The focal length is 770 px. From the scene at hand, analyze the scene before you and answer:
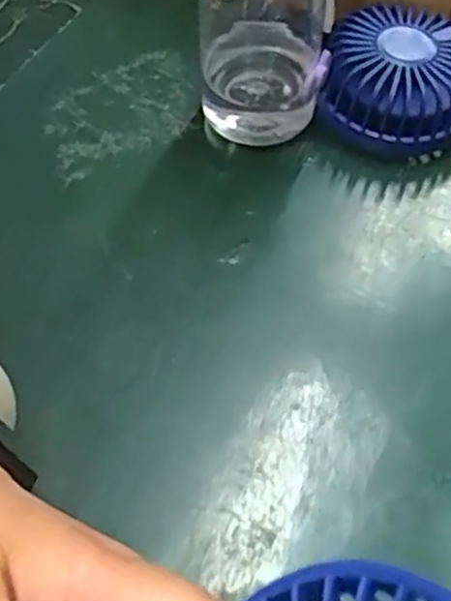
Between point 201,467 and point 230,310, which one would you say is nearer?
point 201,467

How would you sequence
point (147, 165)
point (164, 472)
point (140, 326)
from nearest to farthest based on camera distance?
point (164, 472) < point (140, 326) < point (147, 165)

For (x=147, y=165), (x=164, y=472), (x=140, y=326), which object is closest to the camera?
(x=164, y=472)

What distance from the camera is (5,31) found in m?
0.470

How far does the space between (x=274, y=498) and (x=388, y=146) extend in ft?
0.629

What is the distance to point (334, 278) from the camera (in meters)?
0.387

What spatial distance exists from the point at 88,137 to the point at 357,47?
0.515 ft

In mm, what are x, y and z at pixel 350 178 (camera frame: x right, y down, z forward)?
(70, -68, 431)

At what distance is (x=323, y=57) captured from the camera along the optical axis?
15.27 inches

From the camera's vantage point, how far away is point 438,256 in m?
0.389

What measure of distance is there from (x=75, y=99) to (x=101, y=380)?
176mm

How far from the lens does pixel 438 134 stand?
0.405 m

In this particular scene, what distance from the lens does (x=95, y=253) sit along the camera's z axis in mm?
396

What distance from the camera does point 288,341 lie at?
1.222ft

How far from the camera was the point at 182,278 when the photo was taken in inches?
15.27

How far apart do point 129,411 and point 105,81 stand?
0.206m

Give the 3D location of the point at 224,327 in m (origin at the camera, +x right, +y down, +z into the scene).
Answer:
(-0.001, 0.012, 0.373)

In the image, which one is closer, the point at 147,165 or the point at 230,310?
the point at 230,310

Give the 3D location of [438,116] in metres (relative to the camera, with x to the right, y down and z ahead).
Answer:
(0.112, -0.096, 0.400)

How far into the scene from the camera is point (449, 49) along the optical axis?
409mm

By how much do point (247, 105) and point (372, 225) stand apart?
9.4 cm

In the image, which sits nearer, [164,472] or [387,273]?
[164,472]

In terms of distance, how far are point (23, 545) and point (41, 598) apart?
0.047ft
